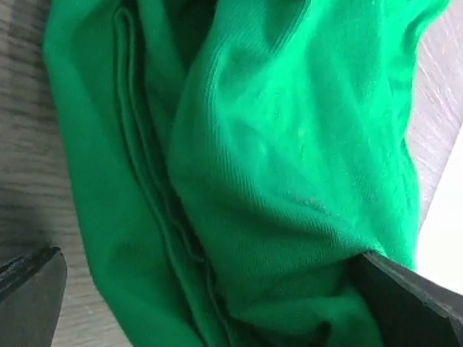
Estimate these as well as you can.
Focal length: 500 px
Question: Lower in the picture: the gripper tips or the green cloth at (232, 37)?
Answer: The gripper tips

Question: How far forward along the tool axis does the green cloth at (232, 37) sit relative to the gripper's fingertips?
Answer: ~1.2 inches

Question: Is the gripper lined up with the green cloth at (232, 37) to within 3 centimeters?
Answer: No

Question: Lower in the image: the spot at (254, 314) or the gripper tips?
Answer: The spot at (254, 314)

